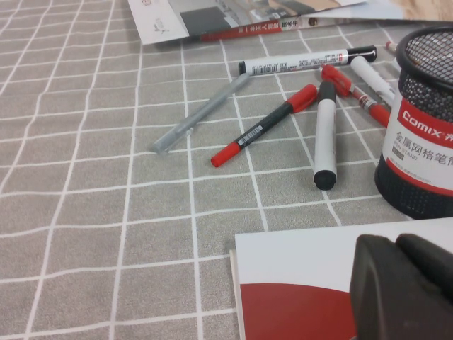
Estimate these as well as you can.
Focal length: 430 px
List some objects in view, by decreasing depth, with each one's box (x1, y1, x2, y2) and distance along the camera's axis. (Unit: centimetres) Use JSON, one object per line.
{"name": "white and red book", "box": [199, 16, 359, 41], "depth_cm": 52.5}
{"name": "white and black marker", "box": [239, 45, 377, 75], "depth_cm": 44.9}
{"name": "white and black marker", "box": [350, 57, 395, 108], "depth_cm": 43.1}
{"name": "red pen", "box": [321, 65, 390, 128], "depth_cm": 41.1}
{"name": "red pen", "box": [211, 84, 317, 167], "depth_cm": 39.5}
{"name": "clear gray pen", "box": [151, 74, 250, 154], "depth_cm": 38.3}
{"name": "white and black marker", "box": [314, 81, 337, 191], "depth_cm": 30.9}
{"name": "black mesh pen holder", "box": [375, 25, 453, 219], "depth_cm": 27.0}
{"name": "white and red book", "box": [231, 218, 453, 340], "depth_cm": 24.8}

